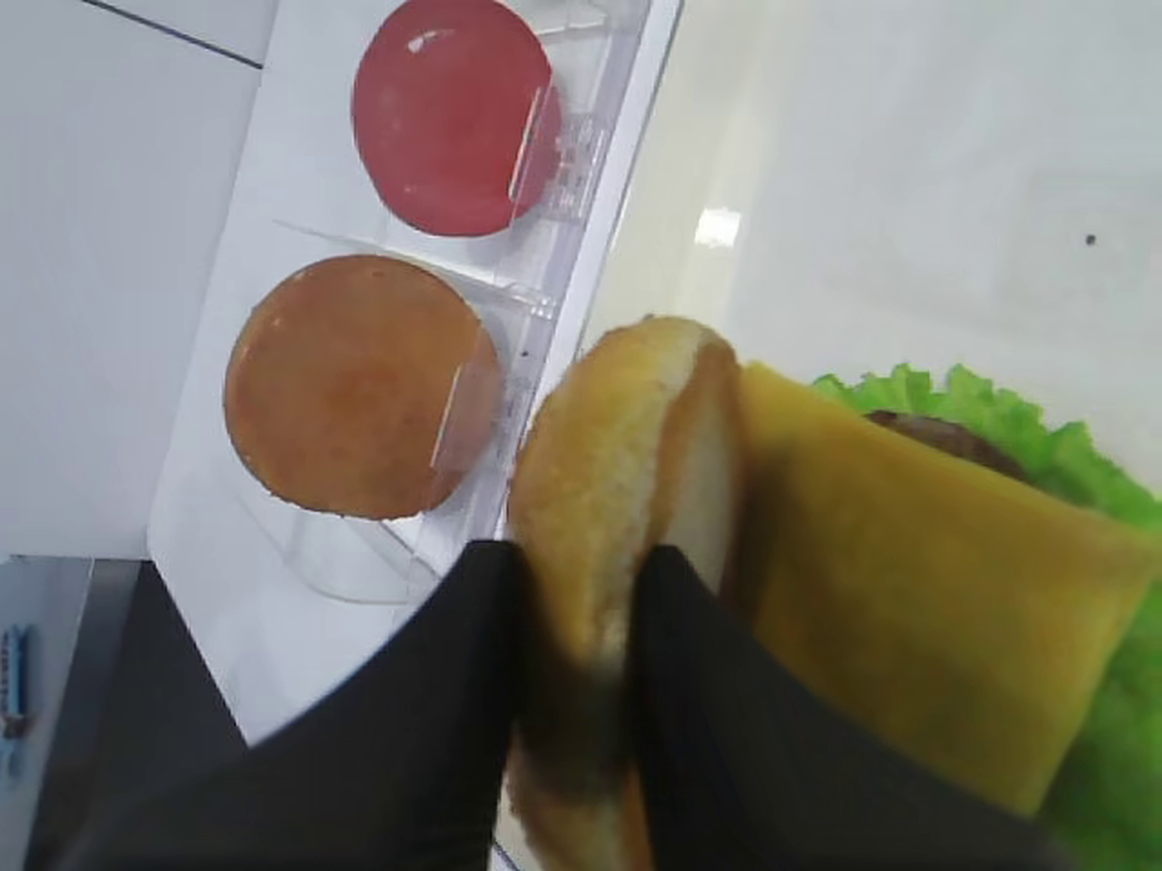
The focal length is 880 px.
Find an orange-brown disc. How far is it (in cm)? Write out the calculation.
Pixel: (365, 380)
Opposite edges: (233, 354), (492, 419)
Size in pixels = √((492 - 233)² + (419 - 354)²) = 267 px
Real size ≈ 8.9 cm
Distance = focal length · real size / size in pixels = 880 · 8.9 / 267 = 29.3 cm
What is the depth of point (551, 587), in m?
0.104
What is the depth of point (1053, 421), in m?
0.180
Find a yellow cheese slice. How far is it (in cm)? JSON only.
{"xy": [950, 603], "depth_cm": 12.3}
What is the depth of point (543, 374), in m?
0.317
